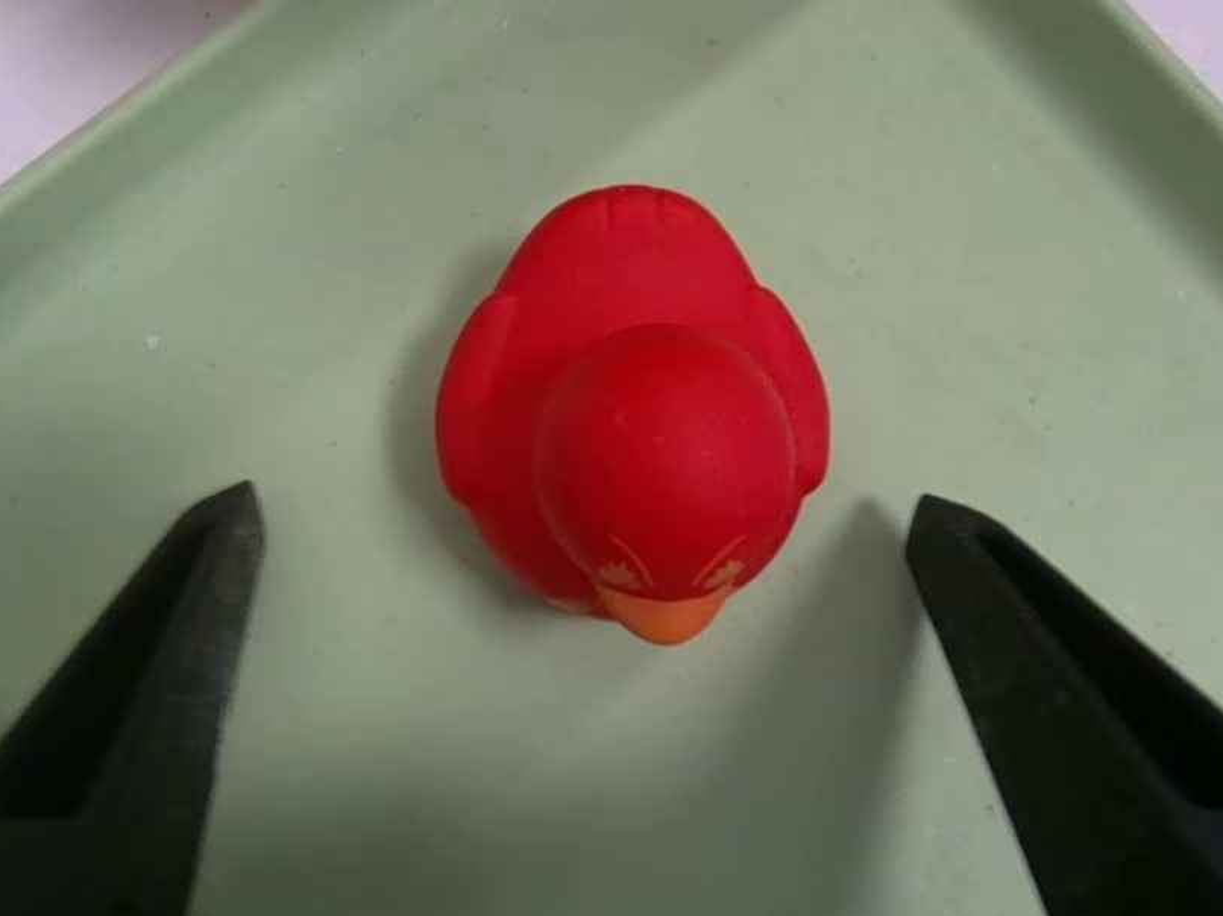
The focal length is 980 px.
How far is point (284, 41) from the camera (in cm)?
13.4
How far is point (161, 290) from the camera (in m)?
0.13
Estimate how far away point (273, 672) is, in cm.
12.8
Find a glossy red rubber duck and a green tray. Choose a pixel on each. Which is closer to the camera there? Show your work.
Glossy red rubber duck: at (631, 422), depth ≈ 9.0 cm
Green tray: at (598, 851), depth ≈ 12.6 cm
Depths: 9.0 < 12.6
Closer to the camera: glossy red rubber duck
